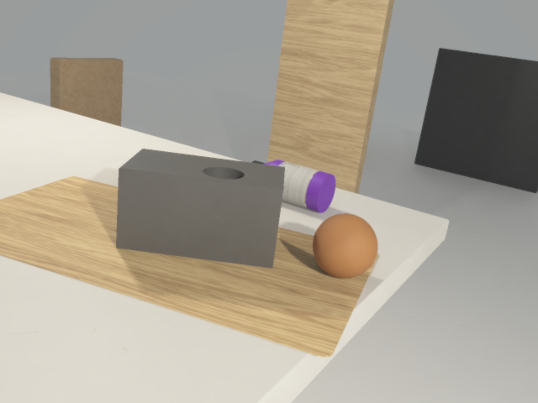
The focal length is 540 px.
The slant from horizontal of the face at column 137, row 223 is 90°.
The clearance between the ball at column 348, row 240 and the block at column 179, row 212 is 0.032 m.
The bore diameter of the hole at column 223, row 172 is 0.037 m.
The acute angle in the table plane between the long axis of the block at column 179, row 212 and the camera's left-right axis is 3°.
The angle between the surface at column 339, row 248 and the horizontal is 74°.
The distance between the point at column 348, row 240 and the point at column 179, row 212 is 0.146 m.
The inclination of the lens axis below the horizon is 19°.
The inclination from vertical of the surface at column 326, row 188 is 0°.
